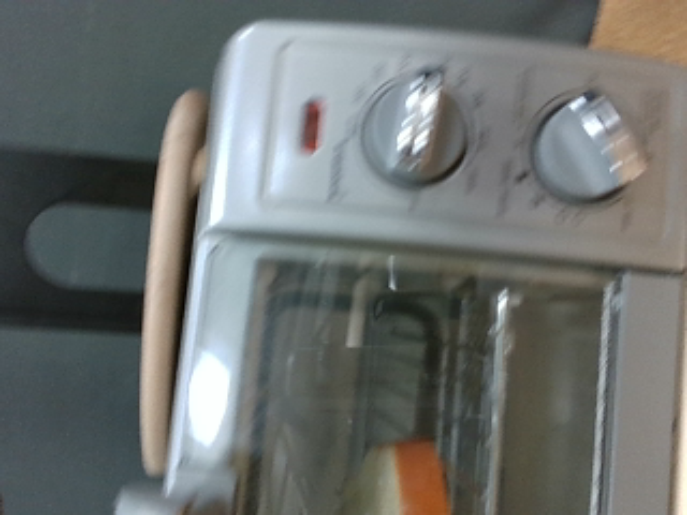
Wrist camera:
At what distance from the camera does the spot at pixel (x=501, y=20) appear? About 49.4 cm
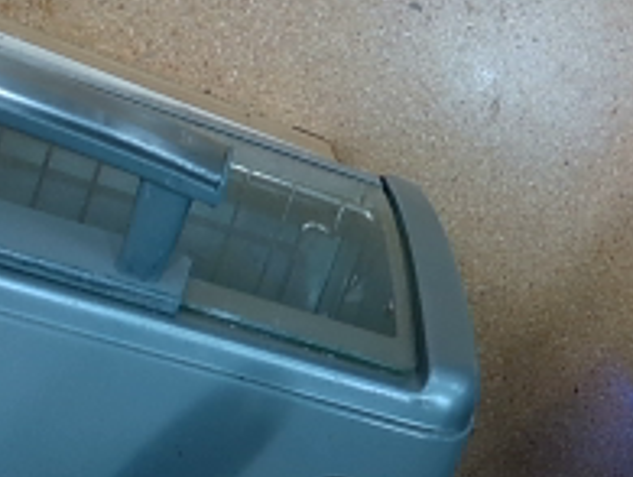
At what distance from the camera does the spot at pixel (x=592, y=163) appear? About 53.3 cm
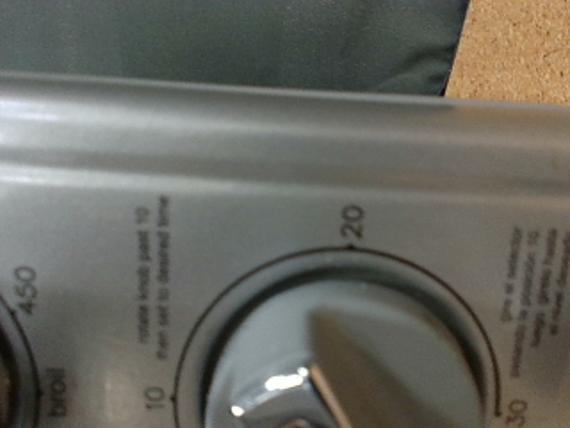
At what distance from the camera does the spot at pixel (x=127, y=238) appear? About 6.8 cm
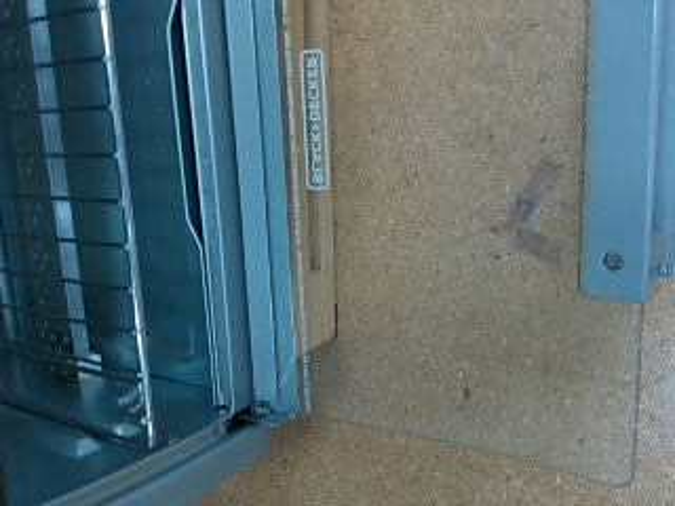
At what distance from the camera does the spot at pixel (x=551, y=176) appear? About 29.6 cm
